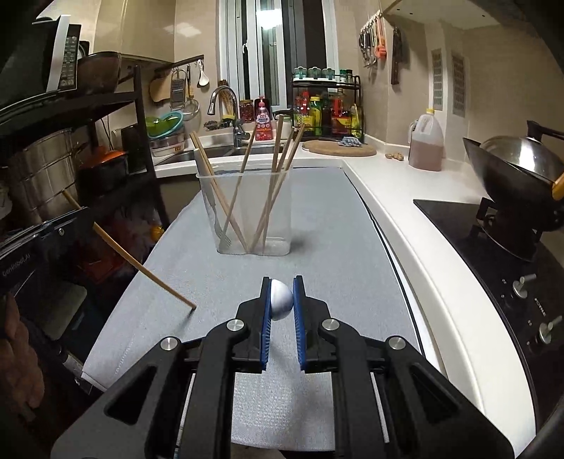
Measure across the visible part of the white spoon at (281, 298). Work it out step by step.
Actual size ≈ 2.0 cm
Opposite edges: (280, 281), (283, 317)
Apparent size = √((283 - 280)² + (317 - 281)²) = 36 px
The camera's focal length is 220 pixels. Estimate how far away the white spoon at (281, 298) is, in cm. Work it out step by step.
Depth = focal length · actual size / apparent size = 220 · 2.0 / 36 = 12.2 cm
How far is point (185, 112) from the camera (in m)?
1.176
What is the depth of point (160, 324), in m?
0.254
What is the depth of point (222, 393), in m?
0.047
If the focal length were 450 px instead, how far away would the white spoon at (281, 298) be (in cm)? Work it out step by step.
Depth = focal length · actual size / apparent size = 450 · 2.0 / 36 = 25.0 cm
